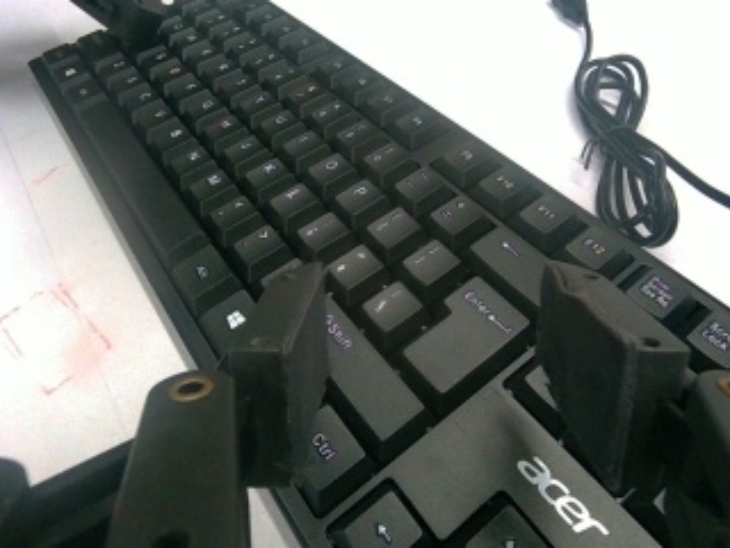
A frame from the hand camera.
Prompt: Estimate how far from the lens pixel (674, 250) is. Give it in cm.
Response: 17.1 cm

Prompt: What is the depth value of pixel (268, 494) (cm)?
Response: 13.4 cm

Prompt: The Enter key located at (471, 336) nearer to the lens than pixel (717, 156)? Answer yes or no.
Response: Yes

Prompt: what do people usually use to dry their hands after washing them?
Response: a towel

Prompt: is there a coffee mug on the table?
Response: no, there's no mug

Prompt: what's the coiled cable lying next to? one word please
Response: keyboard

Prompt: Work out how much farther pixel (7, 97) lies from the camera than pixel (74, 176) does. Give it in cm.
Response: 4.8 cm

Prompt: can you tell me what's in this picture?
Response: a black acer keyboard lies on a white surface with a coiled black cable beyond it and two dark gripper fingers in the foreground.

